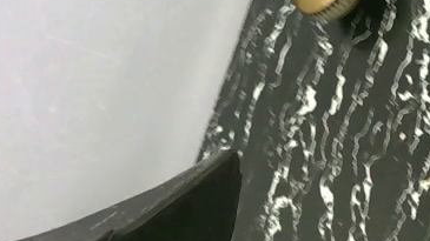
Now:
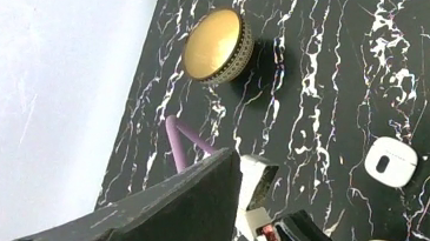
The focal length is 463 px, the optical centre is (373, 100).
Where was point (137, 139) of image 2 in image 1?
[247, 68]
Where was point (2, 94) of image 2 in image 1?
[135, 15]
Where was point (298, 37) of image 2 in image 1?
out of view
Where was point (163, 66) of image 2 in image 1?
out of view
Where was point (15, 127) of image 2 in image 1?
[144, 46]
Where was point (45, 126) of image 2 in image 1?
[168, 48]
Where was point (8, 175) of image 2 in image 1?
[137, 90]
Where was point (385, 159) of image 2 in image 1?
out of view
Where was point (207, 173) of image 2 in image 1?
on the gripper
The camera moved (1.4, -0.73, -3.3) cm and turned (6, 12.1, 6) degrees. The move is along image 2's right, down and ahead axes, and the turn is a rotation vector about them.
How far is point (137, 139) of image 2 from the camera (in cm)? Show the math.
Match in image 1: (247, 68)
Lens distortion: small
Without the rotation = (247, 68) rotated by (-6, -12.1, -6) degrees = (134, 136)
Disparity in x = 134 − 137 = -3 px, too small to triangulate
Depth by eye ≈ 73.0 cm
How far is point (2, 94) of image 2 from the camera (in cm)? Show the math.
Match in image 1: (135, 15)
Lens distortion: too large to triangulate
Depth by eye ≈ 66.7 cm
